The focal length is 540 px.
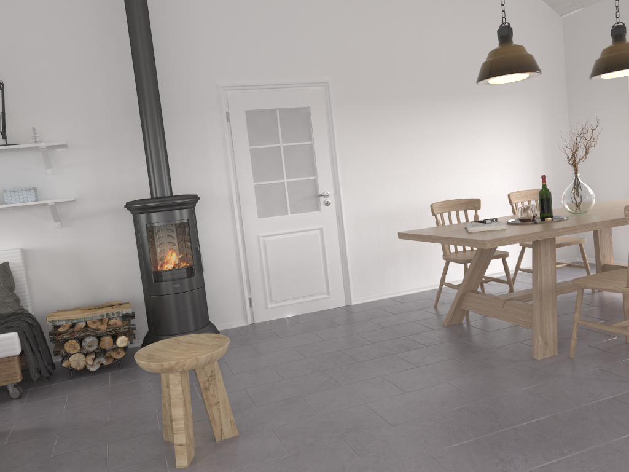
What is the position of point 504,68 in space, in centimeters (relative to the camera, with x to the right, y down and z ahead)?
(120, -106, 344)

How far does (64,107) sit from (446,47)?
139 inches

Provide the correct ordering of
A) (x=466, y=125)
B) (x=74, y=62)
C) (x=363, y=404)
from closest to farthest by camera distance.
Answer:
(x=363, y=404)
(x=74, y=62)
(x=466, y=125)

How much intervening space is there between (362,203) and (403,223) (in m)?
0.48

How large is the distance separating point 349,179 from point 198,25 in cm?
186

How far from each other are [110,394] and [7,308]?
1.04 metres

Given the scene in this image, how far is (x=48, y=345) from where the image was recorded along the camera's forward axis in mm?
4247

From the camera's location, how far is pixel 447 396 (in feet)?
9.20

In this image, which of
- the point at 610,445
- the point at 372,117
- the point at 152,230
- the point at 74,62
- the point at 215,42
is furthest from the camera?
the point at 372,117

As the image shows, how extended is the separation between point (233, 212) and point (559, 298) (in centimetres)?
283

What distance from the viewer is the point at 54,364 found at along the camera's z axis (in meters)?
3.87

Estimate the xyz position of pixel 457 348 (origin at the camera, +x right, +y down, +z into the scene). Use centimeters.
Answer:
(93, 73, 355)

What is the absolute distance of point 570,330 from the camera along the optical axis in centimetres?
366

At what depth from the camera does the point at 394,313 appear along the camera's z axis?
4.62 m

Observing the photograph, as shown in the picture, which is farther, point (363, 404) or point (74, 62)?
point (74, 62)

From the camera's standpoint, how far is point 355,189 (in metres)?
5.08

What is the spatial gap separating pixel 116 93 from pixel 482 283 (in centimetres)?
333

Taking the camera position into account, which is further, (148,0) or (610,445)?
(148,0)

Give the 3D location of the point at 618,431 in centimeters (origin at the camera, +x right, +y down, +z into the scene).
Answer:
(127, 81, 227)

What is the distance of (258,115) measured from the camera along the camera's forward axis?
15.6 feet

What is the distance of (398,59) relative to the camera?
516cm

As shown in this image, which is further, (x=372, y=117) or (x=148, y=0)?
(x=372, y=117)

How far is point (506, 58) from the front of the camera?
11.3ft
